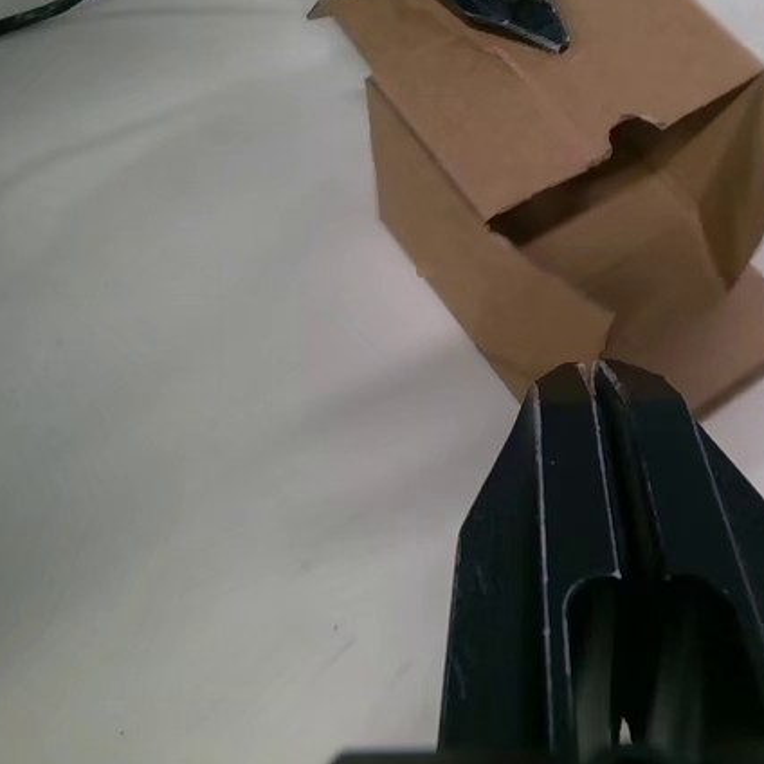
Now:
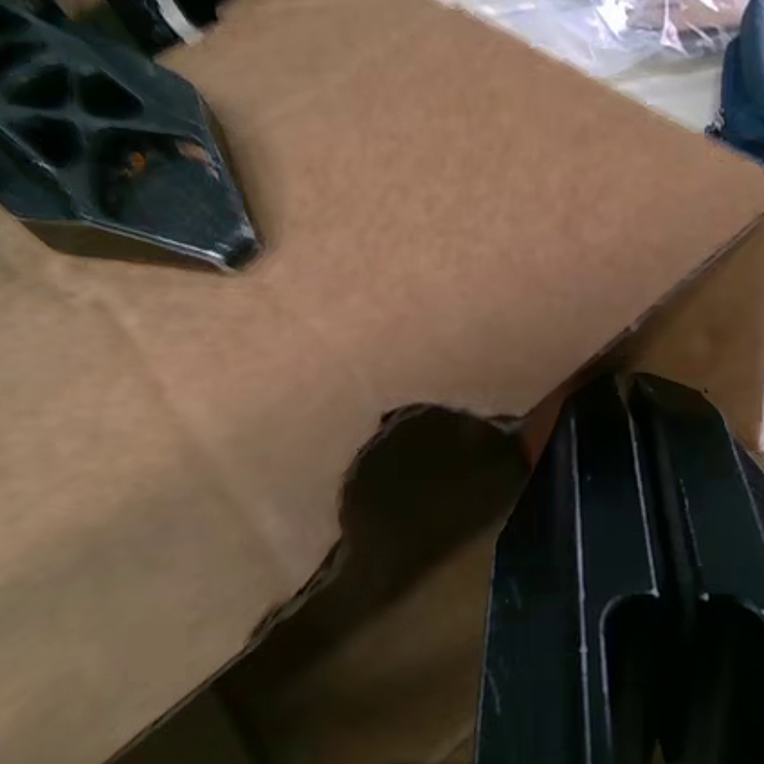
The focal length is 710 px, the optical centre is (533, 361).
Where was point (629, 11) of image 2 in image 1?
out of view
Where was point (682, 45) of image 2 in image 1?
out of view
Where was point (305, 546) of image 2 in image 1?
moved
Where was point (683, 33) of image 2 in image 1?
out of view
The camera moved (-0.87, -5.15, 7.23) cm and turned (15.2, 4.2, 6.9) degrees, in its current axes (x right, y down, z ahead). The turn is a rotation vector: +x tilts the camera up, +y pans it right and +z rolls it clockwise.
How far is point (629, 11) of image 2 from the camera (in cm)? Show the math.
Match in image 1: out of view, so can't triangulate
Estimated depth ≈ 45.2 cm
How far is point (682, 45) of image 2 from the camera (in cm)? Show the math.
Match in image 1: out of view, so can't triangulate
Estimated depth ≈ 45.4 cm
